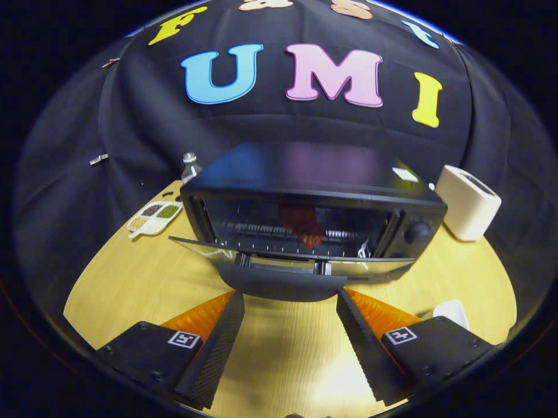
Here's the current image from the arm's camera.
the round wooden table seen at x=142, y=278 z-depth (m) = 0.300
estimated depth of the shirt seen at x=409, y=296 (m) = Can't see any shirt
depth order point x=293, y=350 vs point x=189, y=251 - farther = point x=189, y=251
